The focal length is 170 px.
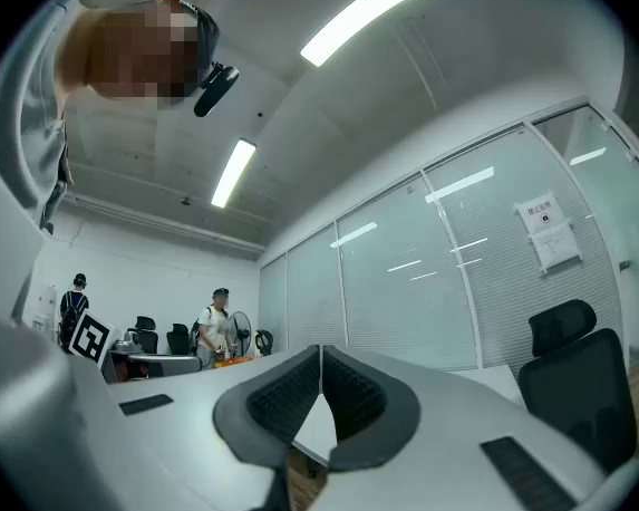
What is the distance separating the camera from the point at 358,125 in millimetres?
2186

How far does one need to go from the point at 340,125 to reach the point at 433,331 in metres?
2.858

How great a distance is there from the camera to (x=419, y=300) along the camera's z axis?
1.202 m

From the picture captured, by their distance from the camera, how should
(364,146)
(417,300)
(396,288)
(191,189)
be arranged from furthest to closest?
(191,189) → (364,146) → (396,288) → (417,300)

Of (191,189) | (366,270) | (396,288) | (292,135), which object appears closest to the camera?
(396,288)

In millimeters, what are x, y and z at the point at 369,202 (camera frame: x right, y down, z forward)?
(574, -610, 1839)

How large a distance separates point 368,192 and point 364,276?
3.213ft

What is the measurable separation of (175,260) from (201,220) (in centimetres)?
102.0

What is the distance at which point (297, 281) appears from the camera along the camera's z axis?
2550 millimetres

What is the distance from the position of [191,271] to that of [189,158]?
2.203 m

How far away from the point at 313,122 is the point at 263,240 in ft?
9.085

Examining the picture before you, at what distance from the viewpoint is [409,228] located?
1.413 meters

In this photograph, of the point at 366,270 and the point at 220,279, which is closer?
the point at 366,270

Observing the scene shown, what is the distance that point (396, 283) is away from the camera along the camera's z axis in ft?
4.580

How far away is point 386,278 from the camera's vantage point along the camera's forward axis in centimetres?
148.2

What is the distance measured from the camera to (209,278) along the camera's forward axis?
3159mm

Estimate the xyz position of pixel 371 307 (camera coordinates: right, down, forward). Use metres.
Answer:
(0.502, 0.495, 1.521)

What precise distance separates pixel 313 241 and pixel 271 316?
5.311 ft

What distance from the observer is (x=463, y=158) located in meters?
1.105

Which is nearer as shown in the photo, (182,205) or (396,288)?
(396,288)

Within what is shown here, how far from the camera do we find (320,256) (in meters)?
2.276

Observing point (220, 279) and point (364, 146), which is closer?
point (364, 146)

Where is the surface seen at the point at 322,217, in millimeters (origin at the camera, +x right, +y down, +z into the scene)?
(49, -562, 2412)
